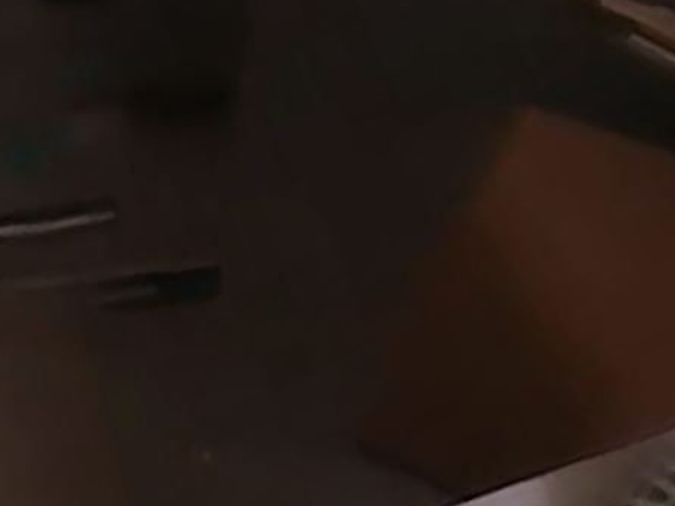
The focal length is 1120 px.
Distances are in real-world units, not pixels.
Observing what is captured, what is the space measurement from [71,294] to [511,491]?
3.875 ft

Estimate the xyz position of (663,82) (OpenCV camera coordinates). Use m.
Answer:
(0.230, -0.120, 0.776)

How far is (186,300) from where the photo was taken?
57.55 inches

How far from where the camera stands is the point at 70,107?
180.3 cm

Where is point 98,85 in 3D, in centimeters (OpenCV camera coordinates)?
(-37.8, -26.6, 176.6)

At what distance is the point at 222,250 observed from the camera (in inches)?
57.08

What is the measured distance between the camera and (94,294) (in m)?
1.50

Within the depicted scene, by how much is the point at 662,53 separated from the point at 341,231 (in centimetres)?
66.3

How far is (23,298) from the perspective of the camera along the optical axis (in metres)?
1.51

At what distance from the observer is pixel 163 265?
4.885 feet

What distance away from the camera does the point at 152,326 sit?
1.47 metres

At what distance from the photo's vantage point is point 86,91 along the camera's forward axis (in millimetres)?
1777

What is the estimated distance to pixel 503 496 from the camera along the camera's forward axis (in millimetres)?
399

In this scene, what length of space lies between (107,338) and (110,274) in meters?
0.09

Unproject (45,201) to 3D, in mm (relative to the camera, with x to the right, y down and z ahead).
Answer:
(-413, -75, 1598)
